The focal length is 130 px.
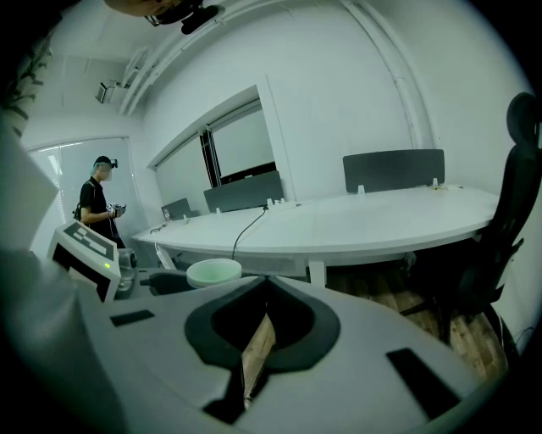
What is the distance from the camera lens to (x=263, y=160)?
1.143 meters

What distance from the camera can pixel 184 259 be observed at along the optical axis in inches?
75.91

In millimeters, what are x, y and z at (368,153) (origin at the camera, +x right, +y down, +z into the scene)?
(594, -371, 618)

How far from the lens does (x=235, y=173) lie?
1.284 metres

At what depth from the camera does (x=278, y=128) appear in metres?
0.837

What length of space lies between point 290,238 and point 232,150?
1184mm

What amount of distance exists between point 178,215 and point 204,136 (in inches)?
41.00

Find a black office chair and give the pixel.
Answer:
[518,196]

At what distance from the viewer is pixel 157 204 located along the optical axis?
171.4 centimetres

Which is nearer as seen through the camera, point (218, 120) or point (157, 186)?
point (218, 120)

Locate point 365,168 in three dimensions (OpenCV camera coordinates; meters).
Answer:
(0.585, -0.290, 0.657)

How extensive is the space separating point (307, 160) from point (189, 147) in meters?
1.422

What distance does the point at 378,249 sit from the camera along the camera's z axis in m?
0.279

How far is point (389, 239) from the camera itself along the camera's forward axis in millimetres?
257

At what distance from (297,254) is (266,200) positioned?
63.3cm

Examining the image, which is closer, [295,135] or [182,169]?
[295,135]

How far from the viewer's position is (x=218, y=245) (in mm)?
484

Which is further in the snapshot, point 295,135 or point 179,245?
point 295,135
